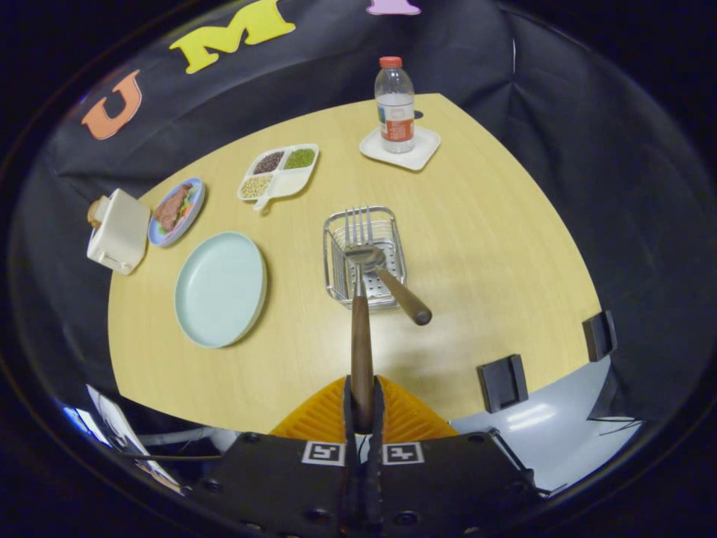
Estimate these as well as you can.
Q1. Camera-to-bottle near (x=395, y=104) range? [millimeters] Roughly is fine.
A1. Approximately 276 millimetres

Q2. Could you tell me how far apart the bottle near (x=395, y=104) and the point at (x=270, y=190) really are? [millimeters] Roughly is fine.
A2. Approximately 277 millimetres

Q3. Checking: how far is the pale plate near (x=221, y=288) from my camera right now? [millimeters] Roughly is fine.
A3. Approximately 347 millimetres

Q4. Farther one, the point at (x=450, y=284) or the point at (x=270, y=190)?
A4. The point at (x=270, y=190)

